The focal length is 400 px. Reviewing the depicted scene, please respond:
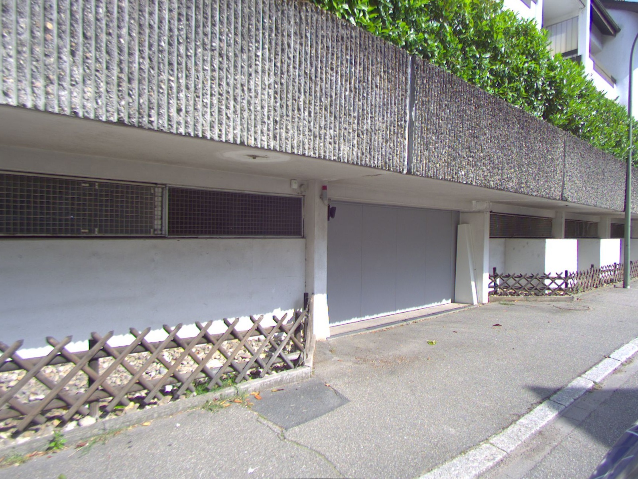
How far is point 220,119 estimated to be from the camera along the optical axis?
3.01 m

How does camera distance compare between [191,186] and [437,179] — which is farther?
[437,179]

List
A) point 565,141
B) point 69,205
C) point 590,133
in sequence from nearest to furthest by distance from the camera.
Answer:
point 69,205
point 565,141
point 590,133

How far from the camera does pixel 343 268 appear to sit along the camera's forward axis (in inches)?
270

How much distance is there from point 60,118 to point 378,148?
9.23ft

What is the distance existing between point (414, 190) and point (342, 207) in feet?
4.72

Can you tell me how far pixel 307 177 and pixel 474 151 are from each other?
91.9 inches

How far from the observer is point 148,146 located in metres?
3.46

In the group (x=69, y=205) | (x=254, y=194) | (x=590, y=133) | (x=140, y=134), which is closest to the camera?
(x=140, y=134)

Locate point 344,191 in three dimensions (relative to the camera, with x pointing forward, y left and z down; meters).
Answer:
(6.30, -0.40, -0.73)

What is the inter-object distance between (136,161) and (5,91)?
2121mm

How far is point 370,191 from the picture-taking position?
6.67 meters

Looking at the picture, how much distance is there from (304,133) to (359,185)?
3.03 m

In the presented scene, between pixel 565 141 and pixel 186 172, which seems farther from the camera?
pixel 565 141

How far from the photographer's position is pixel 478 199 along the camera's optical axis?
8991 mm

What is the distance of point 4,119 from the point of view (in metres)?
2.60

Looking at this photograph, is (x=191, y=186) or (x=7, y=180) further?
(x=191, y=186)

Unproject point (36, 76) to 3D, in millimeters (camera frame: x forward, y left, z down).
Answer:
(2248, 1607, -892)

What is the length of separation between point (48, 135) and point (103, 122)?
85cm

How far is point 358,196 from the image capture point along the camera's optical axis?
6.49 metres

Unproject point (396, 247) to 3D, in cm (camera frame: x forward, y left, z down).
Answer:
(780, -154, 15)

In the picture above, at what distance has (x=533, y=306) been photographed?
8.23m

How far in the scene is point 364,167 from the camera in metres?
4.46
